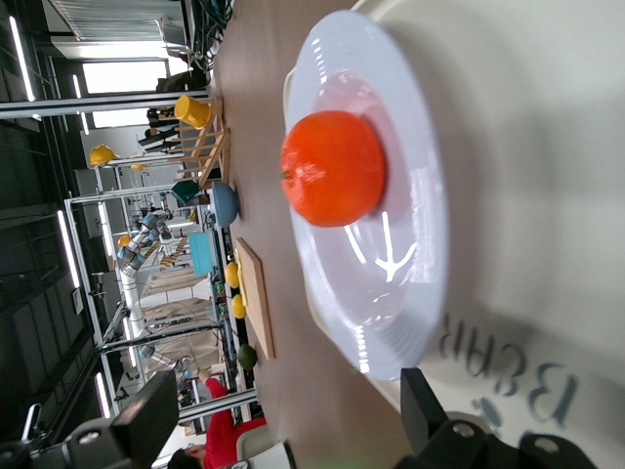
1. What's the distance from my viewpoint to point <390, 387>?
28.6 cm
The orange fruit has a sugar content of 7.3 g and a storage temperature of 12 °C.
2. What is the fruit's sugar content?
7.3 g
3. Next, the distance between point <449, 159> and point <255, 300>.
79.3 cm
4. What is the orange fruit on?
The orange fruit is on a white plate.
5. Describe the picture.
A sideways view of a workshop shows an orange fruit on a white plate in the foreground, with a table, yellow fruits, robot arms and a person in red behind it.
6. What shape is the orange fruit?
Round
